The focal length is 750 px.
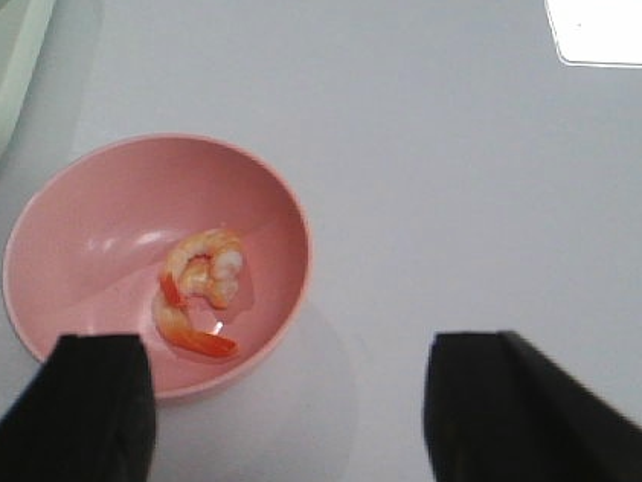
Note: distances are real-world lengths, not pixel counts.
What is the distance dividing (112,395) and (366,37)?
433 mm

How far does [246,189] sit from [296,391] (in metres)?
0.100

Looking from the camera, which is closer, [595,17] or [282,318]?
[282,318]

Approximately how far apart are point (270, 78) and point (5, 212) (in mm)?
180

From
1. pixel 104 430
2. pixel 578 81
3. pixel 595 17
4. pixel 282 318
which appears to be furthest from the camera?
pixel 595 17

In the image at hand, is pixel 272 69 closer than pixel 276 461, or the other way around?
pixel 276 461

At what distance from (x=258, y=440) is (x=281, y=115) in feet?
0.650

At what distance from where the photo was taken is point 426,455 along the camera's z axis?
1.140 feet

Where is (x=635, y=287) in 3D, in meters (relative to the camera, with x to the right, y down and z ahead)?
(0.161, 0.023, 0.403)

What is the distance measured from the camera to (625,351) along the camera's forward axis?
1.257 feet

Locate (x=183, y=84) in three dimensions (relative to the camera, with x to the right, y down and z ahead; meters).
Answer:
(-0.086, -0.098, 0.463)

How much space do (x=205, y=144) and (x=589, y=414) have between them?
0.295m

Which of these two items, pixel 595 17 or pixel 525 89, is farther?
pixel 595 17

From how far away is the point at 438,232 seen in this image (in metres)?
0.413

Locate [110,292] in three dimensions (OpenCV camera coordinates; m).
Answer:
(-0.105, 0.026, 0.372)

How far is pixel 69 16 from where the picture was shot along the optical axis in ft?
1.608

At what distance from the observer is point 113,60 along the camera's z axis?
18.53 inches

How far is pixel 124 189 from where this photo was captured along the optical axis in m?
0.368

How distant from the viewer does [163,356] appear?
358 millimetres

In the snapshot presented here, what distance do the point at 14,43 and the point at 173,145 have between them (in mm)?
112

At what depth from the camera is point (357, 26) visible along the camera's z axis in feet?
1.643

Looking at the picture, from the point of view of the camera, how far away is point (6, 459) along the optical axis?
0.276 feet

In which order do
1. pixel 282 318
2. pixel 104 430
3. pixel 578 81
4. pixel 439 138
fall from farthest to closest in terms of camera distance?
pixel 578 81 > pixel 439 138 > pixel 282 318 > pixel 104 430
